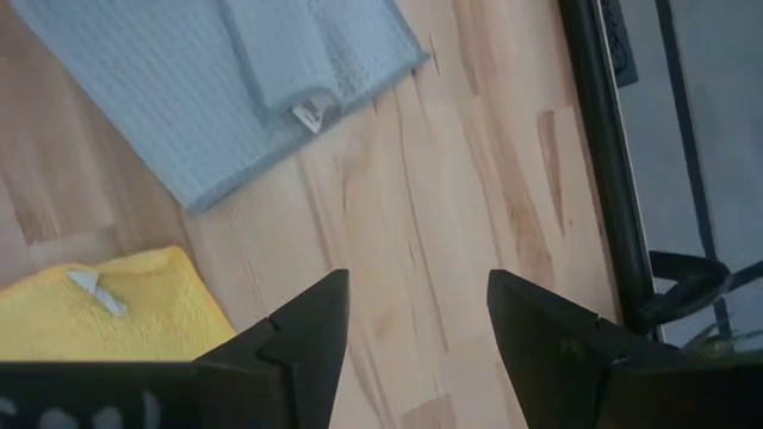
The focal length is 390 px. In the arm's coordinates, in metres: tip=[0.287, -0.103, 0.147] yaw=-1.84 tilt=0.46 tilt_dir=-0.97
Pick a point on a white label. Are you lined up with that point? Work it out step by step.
White label: at (308, 111)
Where the gripper would land: (325, 240)
Error right in the image ≈ -0.013 m
Error up in the image ≈ 0.087 m
Image right, in the arm's axes = (cos(yaw), sin(yaw)) = (cos(-1.84), sin(-1.84)) = (-0.266, -0.964)
Image up, in the arm's axes = (-sin(yaw), cos(yaw)) = (0.964, -0.266)
Move = error right × image right + error up × image up = -0.013 × (-0.266, -0.964) + 0.087 × (0.964, -0.266) = (0.087, -0.011) m
Goal = tip + move = (0.287, -0.103) + (0.087, -0.011) = (0.374, -0.114) m
Distance to move = √(0.087² + (-0.011)²) = 0.088 m
Lined up (within 0.02 m)? 0.088 ≥ 0.02, so no
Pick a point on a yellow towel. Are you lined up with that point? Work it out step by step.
Yellow towel: at (60, 327)
Where the gripper would land: (325, 240)
Error right in the image ≈ -0.152 m
Error up in the image ≈ -0.047 m
Image right, in the arm's axes = (cos(yaw), sin(yaw)) = (cos(-1.84), sin(-1.84)) = (-0.266, -0.964)
Image up, in the arm's axes = (-sin(yaw), cos(yaw)) = (0.964, -0.266)
Move = error right × image right + error up × image up = -0.152 × (-0.266, -0.964) + (-0.047) × (0.964, -0.266) = (-0.005, 0.159) m
Goal = tip + move = (0.287, -0.103) + (-0.005, 0.159) = (0.282, 0.056) m
Distance to move = √((-0.005)² + 0.159²) = 0.159 m
Lined up (within 0.02 m)? 0.159 ≥ 0.02, so no
